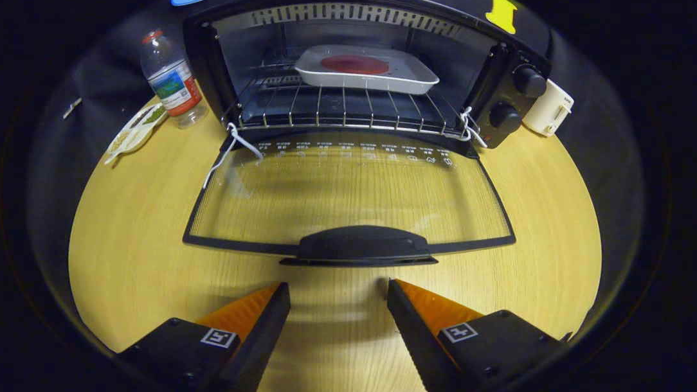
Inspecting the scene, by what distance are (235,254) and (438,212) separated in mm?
193

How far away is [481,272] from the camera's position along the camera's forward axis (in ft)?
0.537

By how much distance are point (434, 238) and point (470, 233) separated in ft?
0.141

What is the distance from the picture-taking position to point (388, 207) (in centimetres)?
19.0

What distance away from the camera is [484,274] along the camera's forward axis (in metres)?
0.163

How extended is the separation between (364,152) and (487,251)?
178mm

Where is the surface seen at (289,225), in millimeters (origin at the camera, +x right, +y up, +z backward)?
(-51, -29, -175)

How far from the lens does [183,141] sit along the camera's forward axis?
221 mm

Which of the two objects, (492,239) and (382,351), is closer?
(382,351)

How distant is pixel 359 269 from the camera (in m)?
0.161

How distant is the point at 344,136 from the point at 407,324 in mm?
212

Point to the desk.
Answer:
(133, 252)

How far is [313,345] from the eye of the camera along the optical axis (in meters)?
0.125

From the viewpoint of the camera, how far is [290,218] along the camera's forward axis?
17.8 centimetres

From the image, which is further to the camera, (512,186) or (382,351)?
(512,186)

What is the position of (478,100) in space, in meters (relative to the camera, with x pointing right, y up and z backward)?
(0.138, 0.115, -0.168)

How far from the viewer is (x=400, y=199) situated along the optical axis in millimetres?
195

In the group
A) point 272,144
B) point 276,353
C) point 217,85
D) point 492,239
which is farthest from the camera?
point 272,144
